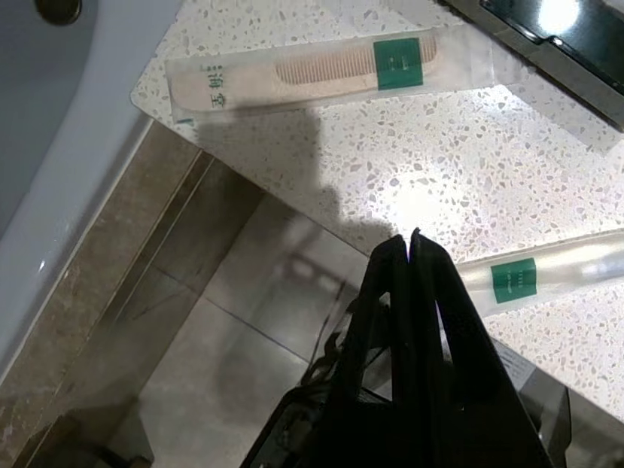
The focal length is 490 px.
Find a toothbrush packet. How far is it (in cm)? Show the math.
Pixel: (593, 259)
Edge pixels: (594, 234), (605, 282)
Size in the image = √((605 − 594)² + (282 − 234)²) = 49 px
Actual size ≈ 3.2 cm
Distance = focal length × actual size ÷ size in the image = 490 × 3.2 ÷ 49 = 32.0 cm
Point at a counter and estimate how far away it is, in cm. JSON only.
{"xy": [412, 173], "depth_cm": 31.3}
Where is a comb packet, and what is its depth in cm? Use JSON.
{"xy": [330, 69], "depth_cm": 29.7}
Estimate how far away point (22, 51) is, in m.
0.86
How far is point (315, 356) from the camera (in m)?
1.26
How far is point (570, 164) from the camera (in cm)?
31.3
